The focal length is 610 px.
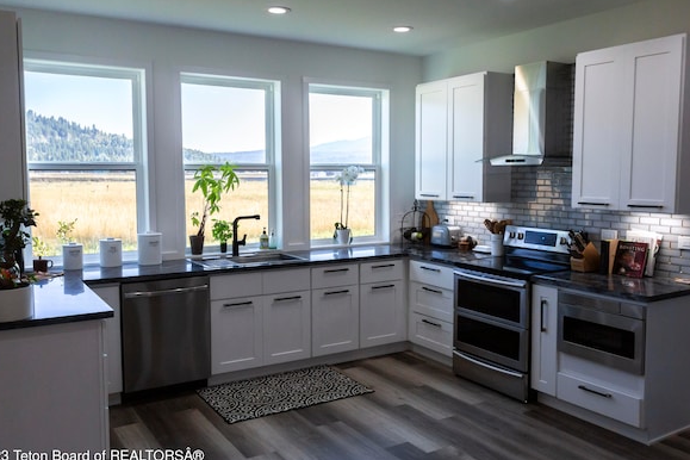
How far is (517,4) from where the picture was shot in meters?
4.02

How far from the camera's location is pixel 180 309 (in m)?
4.25

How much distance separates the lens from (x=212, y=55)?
4.84 meters

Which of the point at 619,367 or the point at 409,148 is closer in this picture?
the point at 619,367

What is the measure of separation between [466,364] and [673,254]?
5.26 feet

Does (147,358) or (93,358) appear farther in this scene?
(147,358)

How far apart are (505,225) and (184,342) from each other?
2.66 m

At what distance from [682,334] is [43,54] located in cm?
449

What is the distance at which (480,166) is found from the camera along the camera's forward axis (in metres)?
4.89

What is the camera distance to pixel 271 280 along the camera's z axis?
15.1 feet

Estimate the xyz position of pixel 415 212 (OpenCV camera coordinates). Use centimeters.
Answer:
(68, -17, 597)

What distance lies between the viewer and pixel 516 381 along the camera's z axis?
4.17m

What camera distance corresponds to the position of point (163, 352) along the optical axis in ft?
13.8

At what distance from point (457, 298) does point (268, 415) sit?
1644 mm

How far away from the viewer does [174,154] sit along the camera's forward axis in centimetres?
472

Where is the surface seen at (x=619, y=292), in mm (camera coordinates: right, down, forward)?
(1581, 361, 3538)

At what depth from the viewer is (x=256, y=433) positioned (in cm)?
369

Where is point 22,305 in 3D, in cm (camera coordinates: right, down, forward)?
(-136, 32, 259)

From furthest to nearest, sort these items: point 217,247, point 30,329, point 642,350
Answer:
point 217,247
point 642,350
point 30,329

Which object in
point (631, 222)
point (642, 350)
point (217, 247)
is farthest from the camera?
point (217, 247)

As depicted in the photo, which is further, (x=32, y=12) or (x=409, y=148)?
(x=409, y=148)

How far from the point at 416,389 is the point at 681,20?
9.74ft

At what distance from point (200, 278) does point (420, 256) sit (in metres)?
1.79
